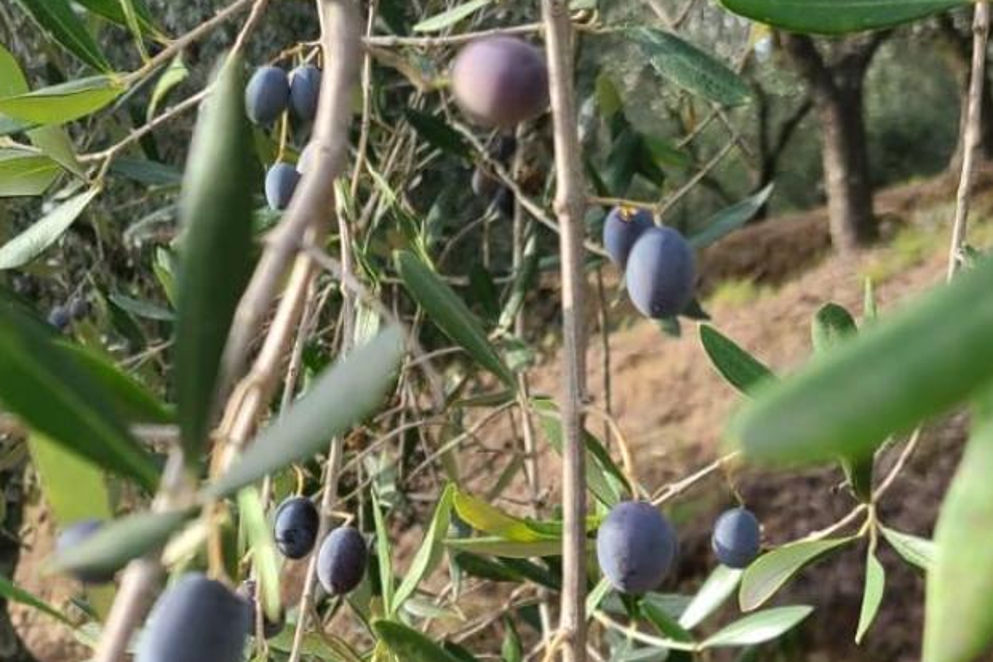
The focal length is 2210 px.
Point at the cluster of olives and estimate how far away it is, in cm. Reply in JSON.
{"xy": [285, 111], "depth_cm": 55.6}
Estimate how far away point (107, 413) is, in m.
0.237
